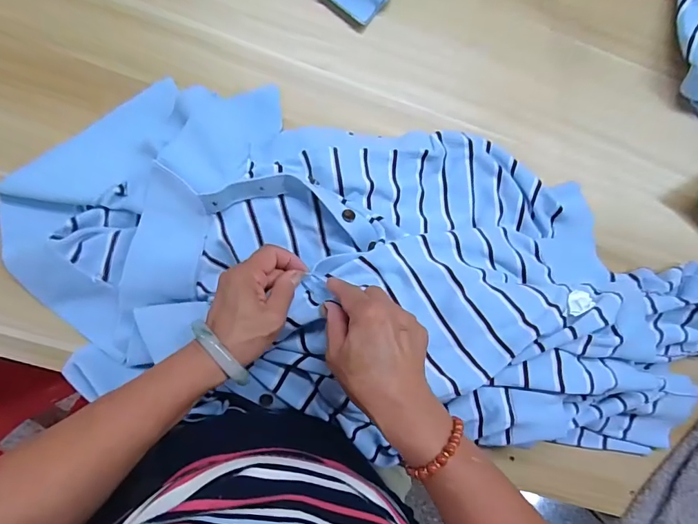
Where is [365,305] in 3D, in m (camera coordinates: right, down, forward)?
(0.013, 0.036, 0.339)

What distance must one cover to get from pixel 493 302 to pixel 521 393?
9.8 cm

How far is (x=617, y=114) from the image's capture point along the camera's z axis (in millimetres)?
535

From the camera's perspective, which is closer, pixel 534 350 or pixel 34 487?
pixel 34 487

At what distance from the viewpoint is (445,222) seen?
1.587 feet

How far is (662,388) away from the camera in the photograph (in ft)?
1.659

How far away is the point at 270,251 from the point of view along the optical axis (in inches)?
15.48

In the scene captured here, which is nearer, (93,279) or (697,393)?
(93,279)

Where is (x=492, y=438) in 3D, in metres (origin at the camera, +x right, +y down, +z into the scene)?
(0.156, 0.191, 0.449)

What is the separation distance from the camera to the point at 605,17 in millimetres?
533

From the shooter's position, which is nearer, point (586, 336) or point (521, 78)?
point (586, 336)

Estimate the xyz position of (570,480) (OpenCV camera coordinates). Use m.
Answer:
(0.293, 0.291, 0.543)

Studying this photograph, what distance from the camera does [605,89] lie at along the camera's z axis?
52.2 centimetres

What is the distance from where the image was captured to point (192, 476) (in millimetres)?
296

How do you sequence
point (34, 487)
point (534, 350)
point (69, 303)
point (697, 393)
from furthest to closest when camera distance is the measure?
point (697, 393)
point (69, 303)
point (534, 350)
point (34, 487)

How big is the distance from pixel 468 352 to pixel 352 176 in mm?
216

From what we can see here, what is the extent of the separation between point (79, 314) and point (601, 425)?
0.639m

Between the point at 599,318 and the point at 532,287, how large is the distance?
0.224 feet

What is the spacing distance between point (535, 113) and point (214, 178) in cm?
37.1

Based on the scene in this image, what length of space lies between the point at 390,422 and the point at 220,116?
342 millimetres

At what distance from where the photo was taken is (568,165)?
0.546m

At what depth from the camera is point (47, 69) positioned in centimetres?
54.8

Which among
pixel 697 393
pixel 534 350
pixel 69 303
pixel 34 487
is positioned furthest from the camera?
pixel 697 393
